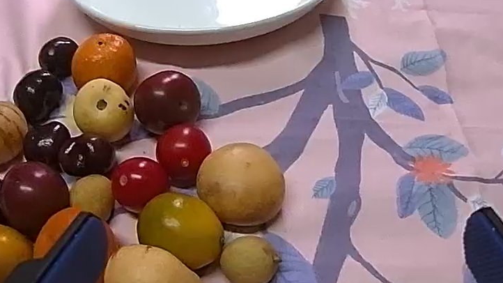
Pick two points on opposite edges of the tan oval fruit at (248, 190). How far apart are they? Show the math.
Physical size ~ 4.6 cm
Endpoints: (212, 152), (273, 217)
Apparent size = sqrt((273 - 212)**2 + (217 - 152)**2) = 89 px
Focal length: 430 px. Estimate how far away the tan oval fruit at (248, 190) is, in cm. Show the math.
Depth = focal length * physical size / apparent size = 430 * 4.6 / 89 = 22.2 cm
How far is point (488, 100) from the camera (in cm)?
30.3
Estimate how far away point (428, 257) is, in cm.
20.9
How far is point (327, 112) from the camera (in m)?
0.288
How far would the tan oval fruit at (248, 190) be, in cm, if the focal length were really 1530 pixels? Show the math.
Depth = focal length * physical size / apparent size = 1530 * 4.6 / 89 = 79.1 cm
